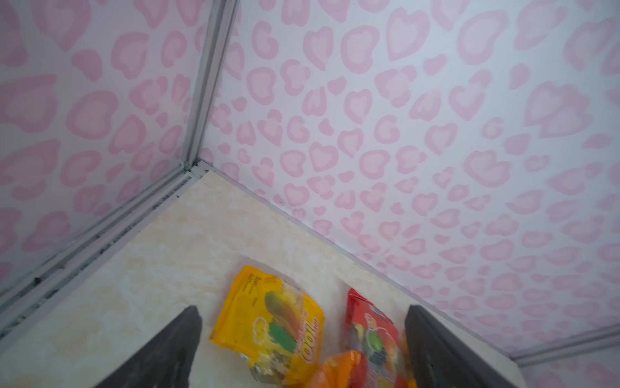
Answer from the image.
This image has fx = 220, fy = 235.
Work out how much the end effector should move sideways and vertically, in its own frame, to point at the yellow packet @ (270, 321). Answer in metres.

0.051 left and 0.241 down

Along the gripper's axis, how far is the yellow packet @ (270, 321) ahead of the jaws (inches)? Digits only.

6.6

